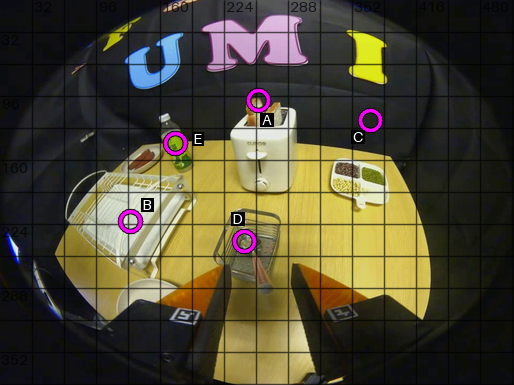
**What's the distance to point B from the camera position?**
Point B sits about 35.5cm away.

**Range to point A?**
36.3cm, roughly.

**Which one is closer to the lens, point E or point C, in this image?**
The closer one is point E.

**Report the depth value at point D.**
It's roughly 29.0cm from the lens.

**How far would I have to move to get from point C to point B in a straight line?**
roughly 87.7cm

